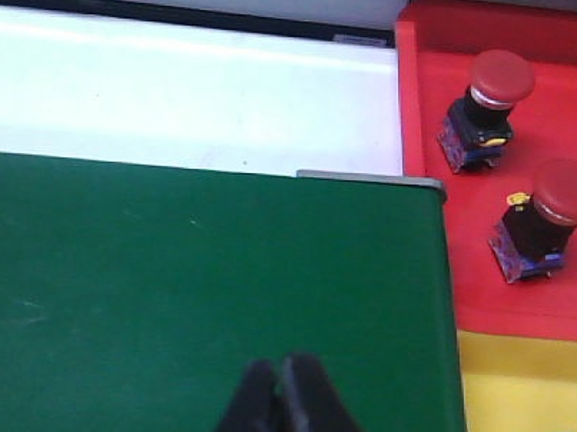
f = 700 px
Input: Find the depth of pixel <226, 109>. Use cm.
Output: 46.9 centimeters
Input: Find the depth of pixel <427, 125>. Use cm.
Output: 47.2 centimeters
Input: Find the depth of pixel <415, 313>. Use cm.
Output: 32.6 centimeters
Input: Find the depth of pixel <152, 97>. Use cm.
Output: 46.8 centimeters
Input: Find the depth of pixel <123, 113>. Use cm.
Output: 45.8 centimeters
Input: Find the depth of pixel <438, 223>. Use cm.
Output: 35.5 centimeters
